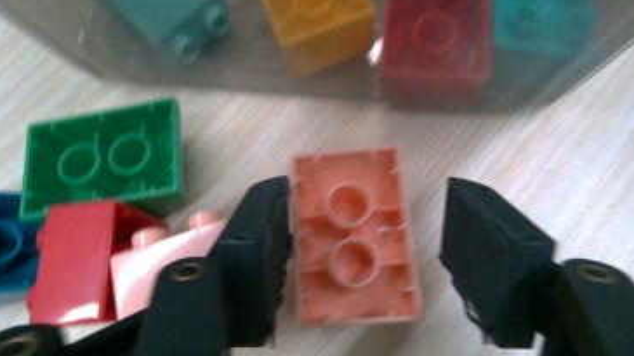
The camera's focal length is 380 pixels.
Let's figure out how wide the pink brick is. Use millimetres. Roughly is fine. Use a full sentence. The pink brick measures 28 millimeters across.
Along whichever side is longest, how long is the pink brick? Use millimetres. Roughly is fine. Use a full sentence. The longest side of the pink brick is approximately 42 millimeters.
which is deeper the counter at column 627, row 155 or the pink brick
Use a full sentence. Ranking the counter and the pink brick by depth, the farther comes out as the counter.
